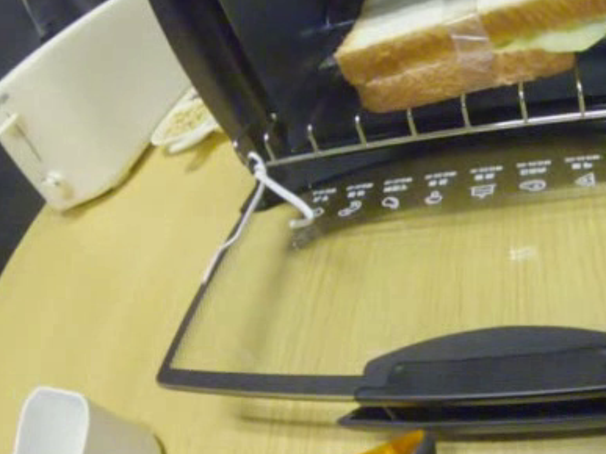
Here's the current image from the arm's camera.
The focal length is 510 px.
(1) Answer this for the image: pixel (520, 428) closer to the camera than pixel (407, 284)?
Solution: yes
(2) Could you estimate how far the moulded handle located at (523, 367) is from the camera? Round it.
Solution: 13 cm
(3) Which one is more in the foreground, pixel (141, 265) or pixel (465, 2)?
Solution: pixel (465, 2)
